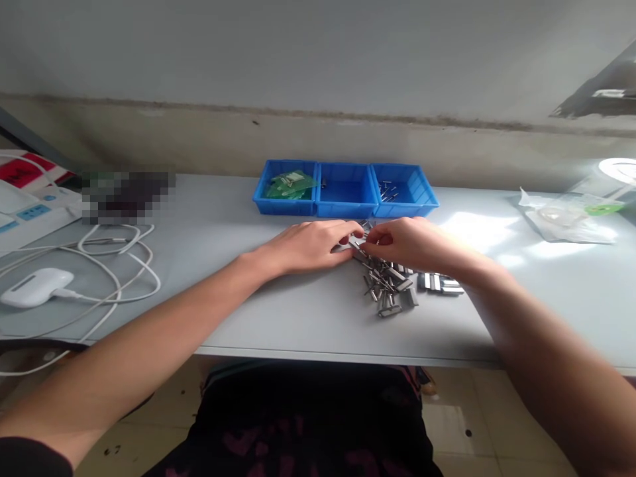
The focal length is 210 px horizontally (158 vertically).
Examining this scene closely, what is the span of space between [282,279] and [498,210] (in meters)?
0.561

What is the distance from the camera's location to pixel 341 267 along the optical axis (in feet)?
0.975

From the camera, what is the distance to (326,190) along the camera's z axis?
1.347 feet

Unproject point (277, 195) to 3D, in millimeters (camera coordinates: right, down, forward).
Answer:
(-67, -93, 339)

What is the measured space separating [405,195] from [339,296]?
0.286 m

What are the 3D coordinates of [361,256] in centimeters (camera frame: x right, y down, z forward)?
(6.4, 3.5, 30.9)

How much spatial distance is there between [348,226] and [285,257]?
0.307ft

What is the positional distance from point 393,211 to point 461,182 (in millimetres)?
278

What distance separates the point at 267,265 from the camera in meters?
0.230

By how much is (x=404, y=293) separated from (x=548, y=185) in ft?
1.737

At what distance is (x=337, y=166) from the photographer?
39.9 centimetres

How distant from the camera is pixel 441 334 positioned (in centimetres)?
25.3

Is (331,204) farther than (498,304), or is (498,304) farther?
(331,204)

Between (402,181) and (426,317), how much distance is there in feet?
1.089

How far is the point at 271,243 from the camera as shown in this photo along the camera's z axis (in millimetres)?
263

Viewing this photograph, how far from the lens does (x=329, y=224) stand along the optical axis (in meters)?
0.263

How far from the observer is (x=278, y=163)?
39.3 cm

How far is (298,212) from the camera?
13.78 inches

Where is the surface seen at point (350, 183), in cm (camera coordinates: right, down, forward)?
(6.5, -14.4, 41.2)
